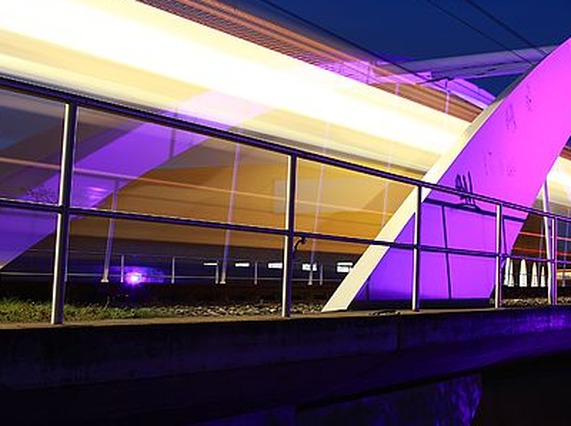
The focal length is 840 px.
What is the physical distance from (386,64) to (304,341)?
1210 cm

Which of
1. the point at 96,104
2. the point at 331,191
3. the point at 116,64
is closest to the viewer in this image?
the point at 96,104

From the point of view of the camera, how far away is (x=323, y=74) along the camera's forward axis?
1486 centimetres

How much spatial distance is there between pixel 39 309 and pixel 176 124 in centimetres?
249

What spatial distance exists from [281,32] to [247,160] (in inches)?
89.4

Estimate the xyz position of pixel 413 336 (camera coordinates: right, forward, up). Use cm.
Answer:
(100, 643, -97)

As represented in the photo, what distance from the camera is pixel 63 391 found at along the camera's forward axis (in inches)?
150

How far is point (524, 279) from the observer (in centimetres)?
2534

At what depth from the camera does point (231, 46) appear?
1292 centimetres

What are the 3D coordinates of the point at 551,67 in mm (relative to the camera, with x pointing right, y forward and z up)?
(5005, 15517, 2742)

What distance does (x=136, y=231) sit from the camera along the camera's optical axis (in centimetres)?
1127

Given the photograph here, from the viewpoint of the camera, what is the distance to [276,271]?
16.7 m

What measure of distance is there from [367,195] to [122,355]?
1382 centimetres

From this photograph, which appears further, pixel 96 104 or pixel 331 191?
pixel 331 191

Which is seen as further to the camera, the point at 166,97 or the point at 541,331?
the point at 166,97

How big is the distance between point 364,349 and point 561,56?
1198 centimetres

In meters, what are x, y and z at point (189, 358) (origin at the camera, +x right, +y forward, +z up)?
(-0.49, 4.35, -0.75)

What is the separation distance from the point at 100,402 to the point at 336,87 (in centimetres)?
1149

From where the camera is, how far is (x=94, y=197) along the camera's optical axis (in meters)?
11.9

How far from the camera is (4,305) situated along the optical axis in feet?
22.3

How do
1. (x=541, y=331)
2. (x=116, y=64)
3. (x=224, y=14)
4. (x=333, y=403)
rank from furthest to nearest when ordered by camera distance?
(x=224, y=14)
(x=116, y=64)
(x=541, y=331)
(x=333, y=403)

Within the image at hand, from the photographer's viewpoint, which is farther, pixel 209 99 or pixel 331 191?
pixel 331 191

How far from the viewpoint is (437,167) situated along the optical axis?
12.5 metres
